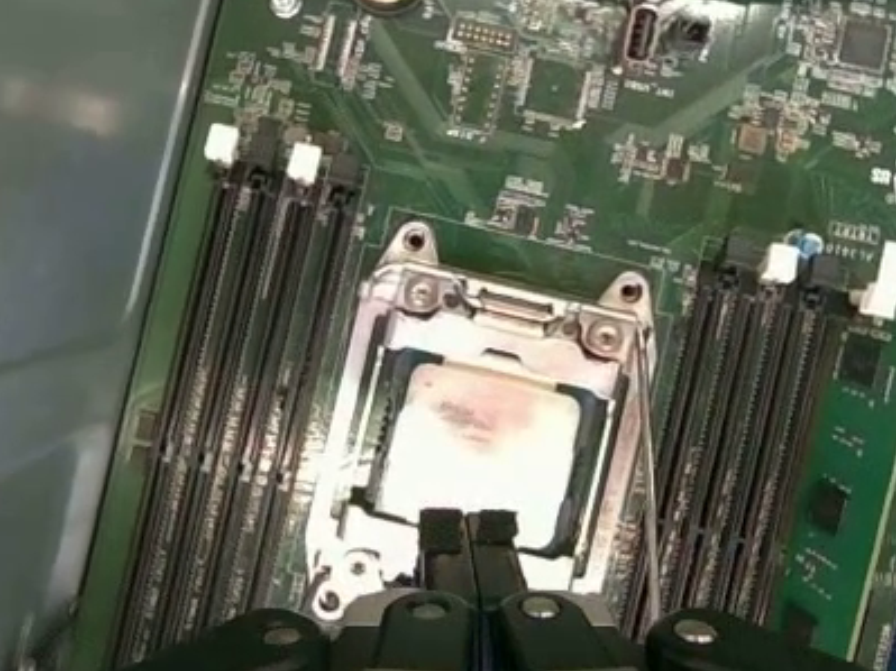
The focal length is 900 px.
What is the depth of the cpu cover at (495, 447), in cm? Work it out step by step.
True span ≈ 7.7 cm
Endpoints: (332, 412), (633, 477)
Span in pixels = √((633 − 332)² + (477 − 412)²) = 308 px
Depth = focal length × true span ÷ span in pixels = 900 × 7.7 ÷ 308 = 22.5 cm
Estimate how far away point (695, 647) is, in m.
0.10
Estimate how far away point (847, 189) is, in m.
0.22
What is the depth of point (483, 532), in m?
0.15
